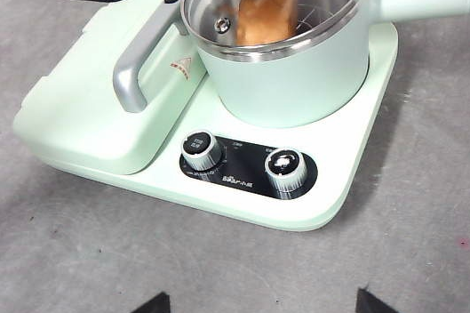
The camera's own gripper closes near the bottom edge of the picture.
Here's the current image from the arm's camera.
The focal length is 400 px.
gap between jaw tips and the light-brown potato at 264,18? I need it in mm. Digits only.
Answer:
283
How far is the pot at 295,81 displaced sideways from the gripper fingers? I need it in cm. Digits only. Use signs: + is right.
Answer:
2.7
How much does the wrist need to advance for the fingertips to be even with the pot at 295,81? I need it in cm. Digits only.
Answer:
23.9
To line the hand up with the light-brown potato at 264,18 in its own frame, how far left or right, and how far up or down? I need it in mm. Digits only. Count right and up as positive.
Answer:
[1, 99]
